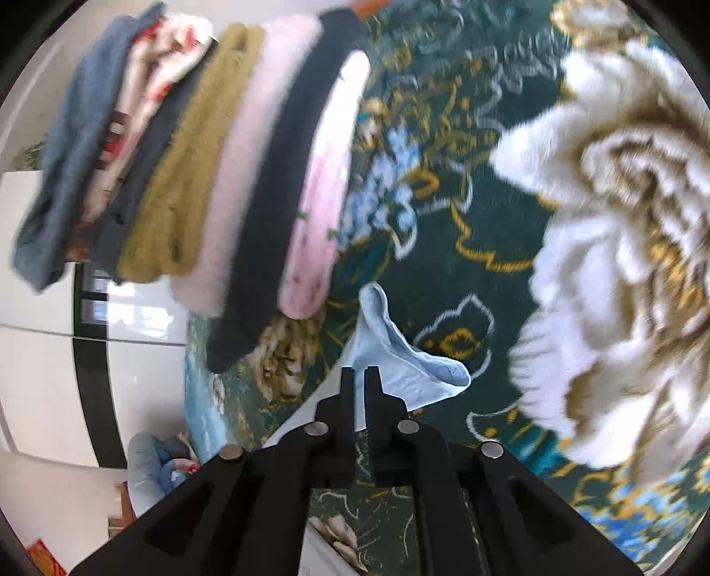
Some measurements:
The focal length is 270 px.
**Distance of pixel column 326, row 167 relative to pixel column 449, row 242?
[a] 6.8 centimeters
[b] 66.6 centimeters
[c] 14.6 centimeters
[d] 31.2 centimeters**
c

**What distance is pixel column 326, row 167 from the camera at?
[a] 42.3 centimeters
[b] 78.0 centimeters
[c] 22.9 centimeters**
c

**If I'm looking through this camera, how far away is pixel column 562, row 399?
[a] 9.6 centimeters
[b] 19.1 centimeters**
a

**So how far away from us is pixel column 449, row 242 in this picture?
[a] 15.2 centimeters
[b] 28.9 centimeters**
a

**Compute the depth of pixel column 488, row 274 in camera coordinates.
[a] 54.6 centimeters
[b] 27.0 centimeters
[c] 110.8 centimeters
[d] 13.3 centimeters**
d

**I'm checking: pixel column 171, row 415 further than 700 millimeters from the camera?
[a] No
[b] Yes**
b

